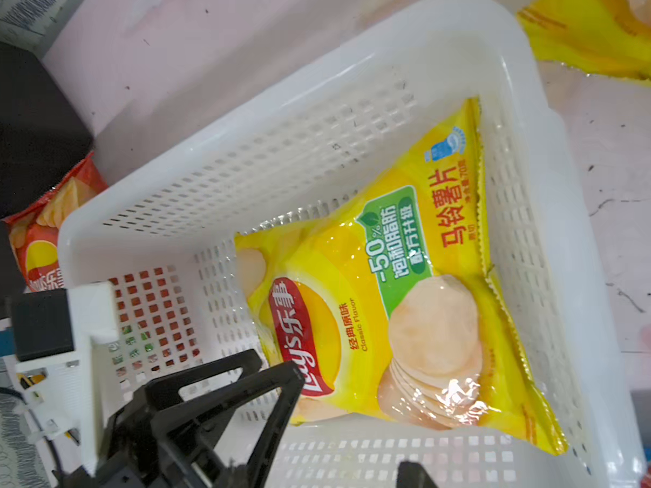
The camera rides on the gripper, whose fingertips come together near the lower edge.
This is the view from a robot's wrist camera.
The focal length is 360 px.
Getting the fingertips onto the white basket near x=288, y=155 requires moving 22 mm to the left, 48 mm up and 188 mm forward.
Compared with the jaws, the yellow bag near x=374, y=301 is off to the right.
